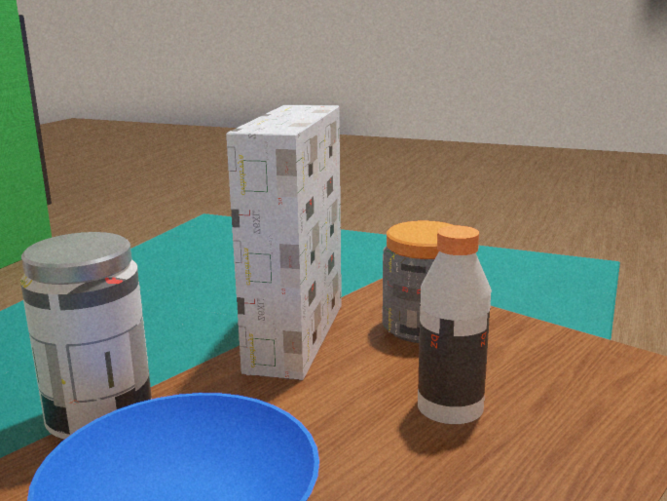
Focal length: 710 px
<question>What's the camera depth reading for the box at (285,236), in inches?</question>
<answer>22.2in</answer>
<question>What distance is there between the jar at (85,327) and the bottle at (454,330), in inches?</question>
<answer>10.2in</answer>
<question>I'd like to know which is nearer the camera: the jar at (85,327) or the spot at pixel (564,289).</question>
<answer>the jar at (85,327)</answer>
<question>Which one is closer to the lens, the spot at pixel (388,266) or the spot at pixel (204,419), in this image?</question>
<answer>the spot at pixel (204,419)</answer>
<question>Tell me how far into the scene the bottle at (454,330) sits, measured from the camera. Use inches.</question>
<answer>20.2in</answer>
